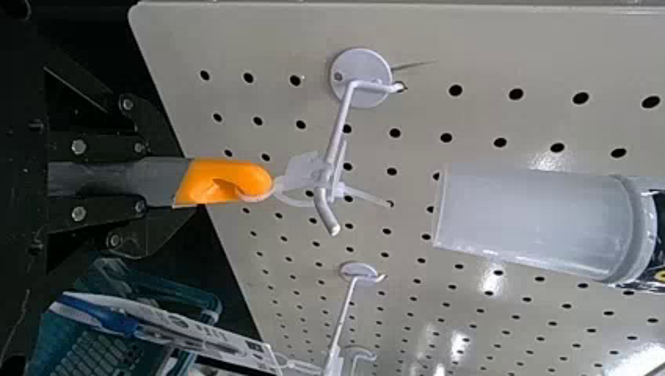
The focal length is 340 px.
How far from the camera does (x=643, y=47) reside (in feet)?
0.469

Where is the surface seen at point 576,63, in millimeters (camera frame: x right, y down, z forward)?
(110, -56, 153)

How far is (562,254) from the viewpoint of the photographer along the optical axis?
0.101 m

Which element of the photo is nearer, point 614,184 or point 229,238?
point 614,184

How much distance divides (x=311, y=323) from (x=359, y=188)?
8.91 inches

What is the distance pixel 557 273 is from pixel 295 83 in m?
0.226

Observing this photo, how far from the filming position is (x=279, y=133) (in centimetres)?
22.0

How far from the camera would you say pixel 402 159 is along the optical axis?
0.210 metres

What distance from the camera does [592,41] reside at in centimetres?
14.6

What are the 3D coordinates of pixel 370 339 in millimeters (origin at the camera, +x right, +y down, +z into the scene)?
(43, 173, 383)

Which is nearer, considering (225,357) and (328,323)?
(225,357)

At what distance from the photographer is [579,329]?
281 millimetres

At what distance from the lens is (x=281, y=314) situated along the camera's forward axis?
15.70 inches

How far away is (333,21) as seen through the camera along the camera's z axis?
166 mm

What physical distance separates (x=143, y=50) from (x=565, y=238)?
23.3cm

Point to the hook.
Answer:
(337, 141)

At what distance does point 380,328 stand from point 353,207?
17.9 centimetres

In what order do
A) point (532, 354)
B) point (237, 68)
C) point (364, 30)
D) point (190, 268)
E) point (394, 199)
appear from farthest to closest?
point (190, 268)
point (532, 354)
point (394, 199)
point (237, 68)
point (364, 30)
